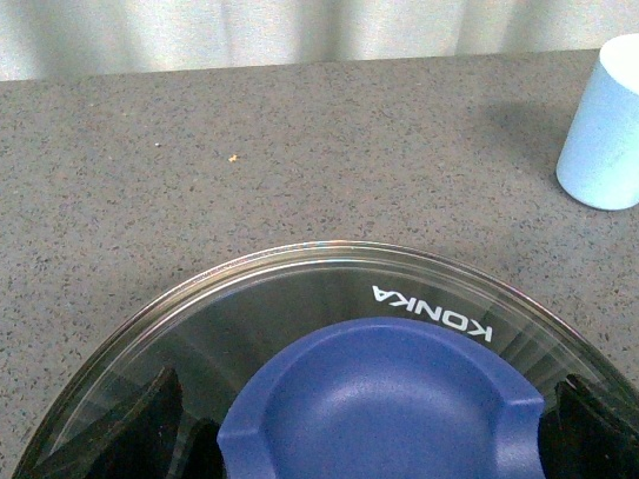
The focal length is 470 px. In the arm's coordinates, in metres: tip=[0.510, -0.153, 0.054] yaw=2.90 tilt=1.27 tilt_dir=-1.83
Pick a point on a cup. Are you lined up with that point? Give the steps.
Cup: pixel (634, 119)
Where the gripper would land if it went straight down: (362, 388)
Offset right in the picture: about 0.158 m
Offset up in the picture: about 0.181 m
Picture right, in the arm's axes = (cos(yaw), sin(yaw)) = (cos(2.90), sin(2.90)) = (-0.971, 0.239)
Picture up, in the arm's axes = (-sin(yaw), cos(yaw)) = (-0.239, -0.971)
Move = offset right * picture right + offset up * picture up = 0.158 * (-0.971, 0.239) + 0.181 * (-0.239, -0.971) = (-0.197, -0.138) m
New position = tip + move = (0.510, -0.153) + (-0.197, -0.138) = (0.313, -0.291) m
Length of the move = sqrt((-0.197)^2 + (-0.138)^2) = 0.241 m
Lined up (within 0.02 m)? 0.241 >= 0.02, so no
